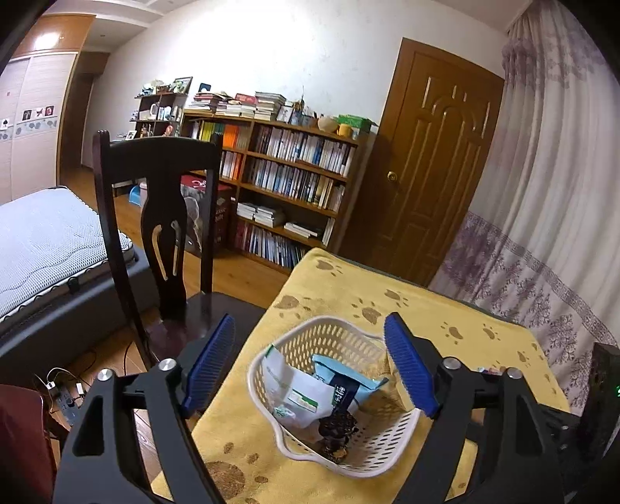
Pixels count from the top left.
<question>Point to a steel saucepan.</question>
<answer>This image doesn't seem to have a steel saucepan in it.</answer>
